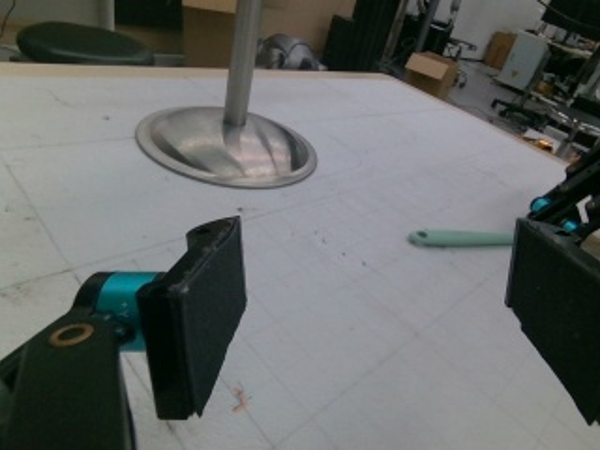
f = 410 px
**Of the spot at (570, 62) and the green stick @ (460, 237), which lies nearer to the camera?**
The green stick @ (460, 237) is closer to the camera.

